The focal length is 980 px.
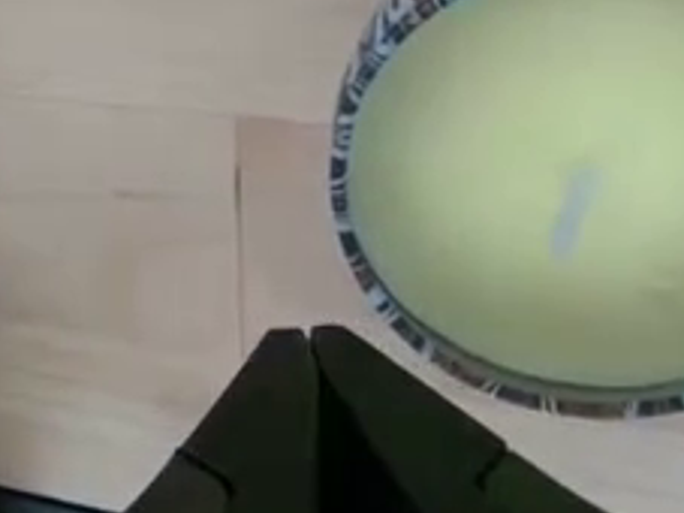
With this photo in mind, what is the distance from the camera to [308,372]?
0.094m

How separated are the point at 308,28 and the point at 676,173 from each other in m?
0.064

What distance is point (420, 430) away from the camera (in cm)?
8.1

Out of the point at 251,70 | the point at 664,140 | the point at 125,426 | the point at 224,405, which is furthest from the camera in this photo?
the point at 125,426

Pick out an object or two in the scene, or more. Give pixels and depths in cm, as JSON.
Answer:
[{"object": "yellow candle", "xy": [613, 143], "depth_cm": 11.1}]

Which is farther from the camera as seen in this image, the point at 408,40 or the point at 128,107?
the point at 128,107

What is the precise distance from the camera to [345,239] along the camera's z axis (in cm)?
12.6

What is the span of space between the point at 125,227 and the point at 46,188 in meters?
0.017

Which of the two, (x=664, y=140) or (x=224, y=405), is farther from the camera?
(x=664, y=140)

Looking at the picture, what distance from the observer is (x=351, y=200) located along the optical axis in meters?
0.123

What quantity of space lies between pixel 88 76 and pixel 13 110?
0.060 feet

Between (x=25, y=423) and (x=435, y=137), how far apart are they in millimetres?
131

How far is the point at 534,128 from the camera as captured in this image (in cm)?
11.3

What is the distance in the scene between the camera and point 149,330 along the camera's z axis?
18.8cm

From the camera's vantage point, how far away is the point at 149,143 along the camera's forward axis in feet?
0.554

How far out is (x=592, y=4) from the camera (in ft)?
0.341

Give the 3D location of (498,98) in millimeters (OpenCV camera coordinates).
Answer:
(17, -18, 112)

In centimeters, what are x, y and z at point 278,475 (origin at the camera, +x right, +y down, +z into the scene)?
(-0.5, 1.6, 7.2)
